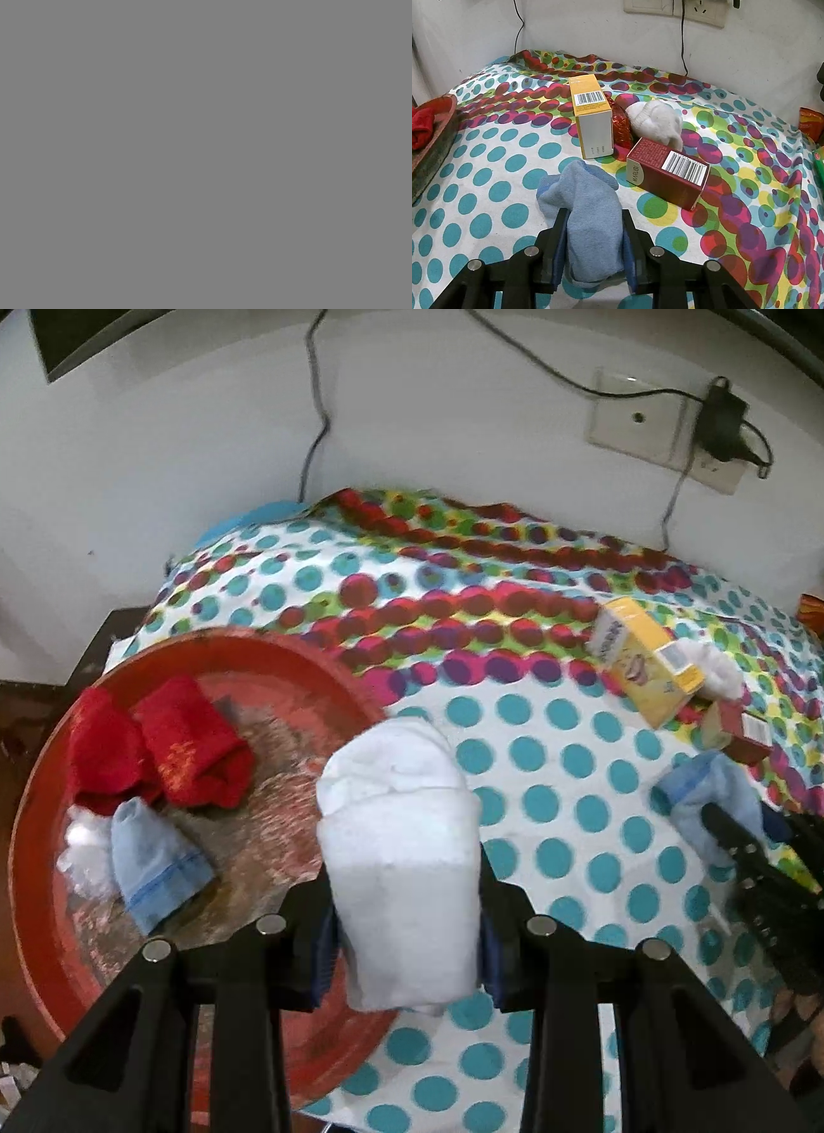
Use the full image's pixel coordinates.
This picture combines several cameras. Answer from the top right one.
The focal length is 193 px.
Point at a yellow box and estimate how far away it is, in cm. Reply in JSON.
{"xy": [591, 117], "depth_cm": 14.9}
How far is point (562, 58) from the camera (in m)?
0.36
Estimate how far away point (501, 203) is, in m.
0.15
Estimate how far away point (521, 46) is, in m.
0.40
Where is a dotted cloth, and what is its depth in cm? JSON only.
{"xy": [495, 186], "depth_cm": 16.9}
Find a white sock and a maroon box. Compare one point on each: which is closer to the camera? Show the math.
White sock: at (657, 123), depth ≈ 15.3 cm
Maroon box: at (669, 173), depth ≈ 12.8 cm
Comparison: 12.8 < 15.3
Closer to the camera: maroon box
